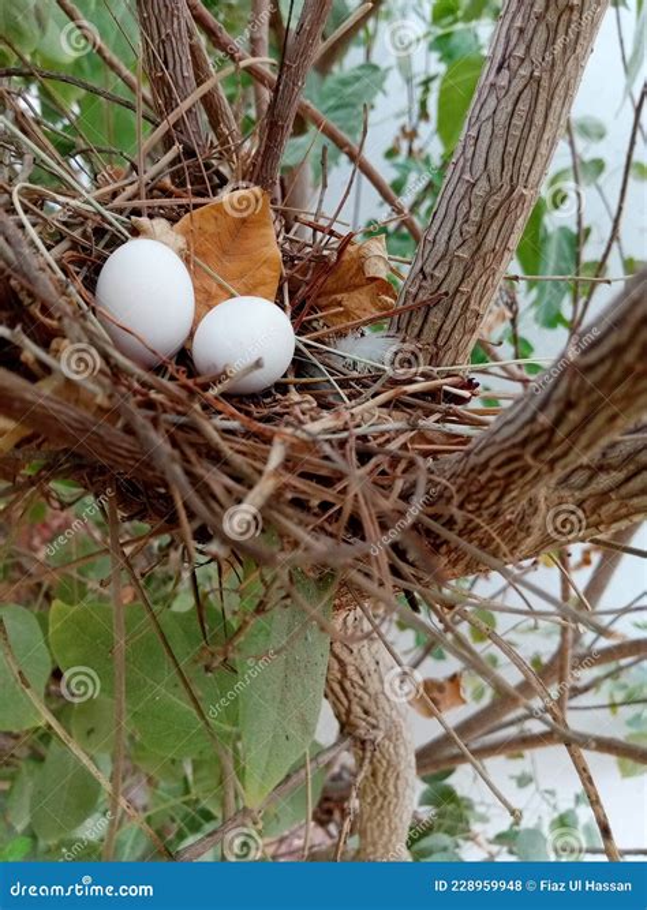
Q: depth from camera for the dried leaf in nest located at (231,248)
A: 35.3 centimetres
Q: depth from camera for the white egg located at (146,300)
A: 32.9 centimetres
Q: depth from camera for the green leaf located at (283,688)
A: 32.6 centimetres
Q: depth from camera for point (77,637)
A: 41.7 centimetres
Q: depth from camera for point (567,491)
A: 30.1 centimetres
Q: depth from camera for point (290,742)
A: 32.6 centimetres
